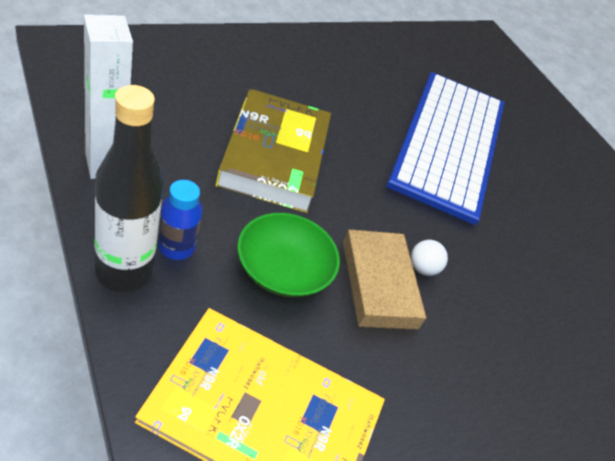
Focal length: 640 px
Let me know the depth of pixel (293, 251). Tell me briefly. 74.6 cm.
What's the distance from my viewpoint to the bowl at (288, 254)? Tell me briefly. Estimated at 74.2 cm.
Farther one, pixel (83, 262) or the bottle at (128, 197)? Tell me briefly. Pixel (83, 262), it's more distant.
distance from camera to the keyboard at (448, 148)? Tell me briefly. It's about 93.6 cm away.
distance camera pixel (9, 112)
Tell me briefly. It's roughly 176.8 cm from the lens.
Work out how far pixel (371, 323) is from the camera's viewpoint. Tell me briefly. Its depth is about 70.2 cm.
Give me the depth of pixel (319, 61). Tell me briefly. The depth is 102.5 cm.
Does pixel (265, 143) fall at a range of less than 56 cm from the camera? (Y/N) N
